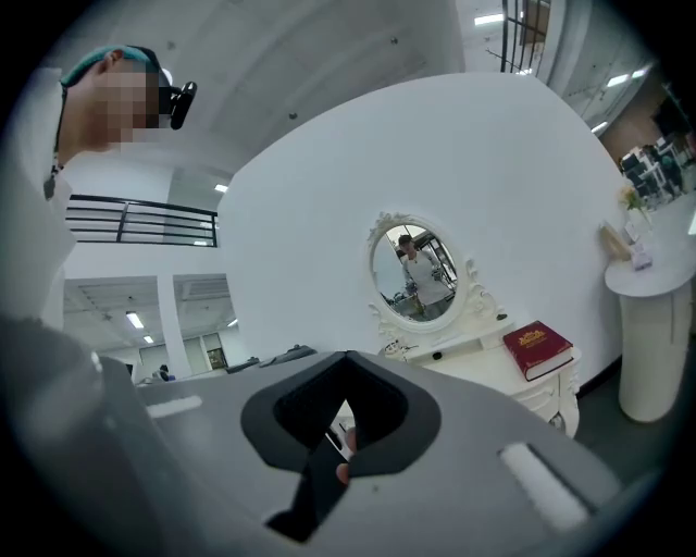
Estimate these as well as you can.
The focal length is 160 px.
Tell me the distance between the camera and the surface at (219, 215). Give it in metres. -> Roughly 2.33m.
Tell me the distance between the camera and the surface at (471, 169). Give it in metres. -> Roughly 0.67m.
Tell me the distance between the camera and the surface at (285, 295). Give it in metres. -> Roughly 1.34m.
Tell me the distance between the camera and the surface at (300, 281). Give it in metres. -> Roughly 1.25m.
